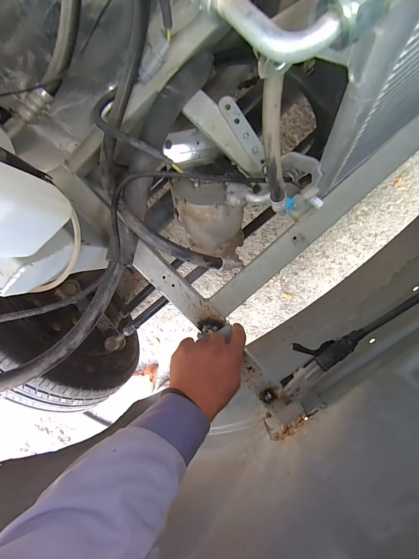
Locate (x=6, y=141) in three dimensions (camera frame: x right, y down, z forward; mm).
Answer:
(-195, -132, 267)

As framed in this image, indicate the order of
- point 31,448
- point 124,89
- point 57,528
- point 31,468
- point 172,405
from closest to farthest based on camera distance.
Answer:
1. point 57,528
2. point 172,405
3. point 124,89
4. point 31,468
5. point 31,448

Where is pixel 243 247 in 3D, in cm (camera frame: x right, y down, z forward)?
(10.8, -10.2, 87.7)

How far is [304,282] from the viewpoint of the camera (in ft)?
2.842

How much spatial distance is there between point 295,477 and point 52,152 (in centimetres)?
58.2

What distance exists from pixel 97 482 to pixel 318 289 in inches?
30.47

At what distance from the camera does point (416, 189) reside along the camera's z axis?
32.14 inches

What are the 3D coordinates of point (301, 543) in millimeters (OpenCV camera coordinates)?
(92, 263, 277)

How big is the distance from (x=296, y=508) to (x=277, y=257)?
319mm

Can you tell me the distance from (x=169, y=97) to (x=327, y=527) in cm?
54.1

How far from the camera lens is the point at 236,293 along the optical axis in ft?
1.447

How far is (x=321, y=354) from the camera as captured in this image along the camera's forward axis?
43.5cm

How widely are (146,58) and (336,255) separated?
0.707 metres

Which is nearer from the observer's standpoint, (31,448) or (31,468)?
(31,468)

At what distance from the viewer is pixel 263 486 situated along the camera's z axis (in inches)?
14.69

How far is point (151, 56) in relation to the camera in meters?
0.382

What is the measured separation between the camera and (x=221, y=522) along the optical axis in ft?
1.142

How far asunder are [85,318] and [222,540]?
310 mm

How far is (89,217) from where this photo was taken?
448 millimetres

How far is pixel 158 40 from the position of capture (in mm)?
372

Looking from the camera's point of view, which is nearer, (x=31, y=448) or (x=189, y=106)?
(x=189, y=106)

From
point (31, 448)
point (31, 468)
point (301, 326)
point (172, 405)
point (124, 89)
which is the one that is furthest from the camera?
point (31, 448)

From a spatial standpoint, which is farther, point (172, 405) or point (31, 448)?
point (31, 448)
